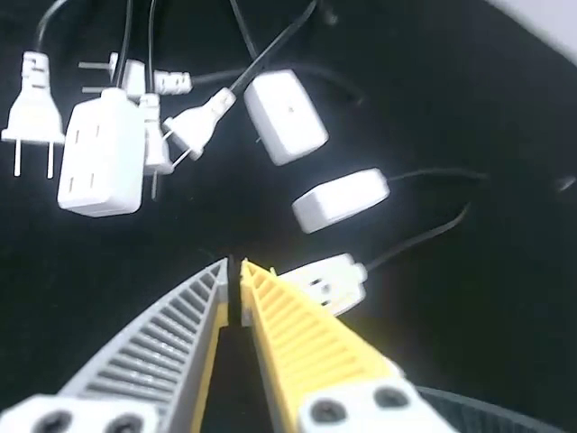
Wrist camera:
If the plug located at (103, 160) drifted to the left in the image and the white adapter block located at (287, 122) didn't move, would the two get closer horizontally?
No
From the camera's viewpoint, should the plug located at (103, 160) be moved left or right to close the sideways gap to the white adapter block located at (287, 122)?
Right
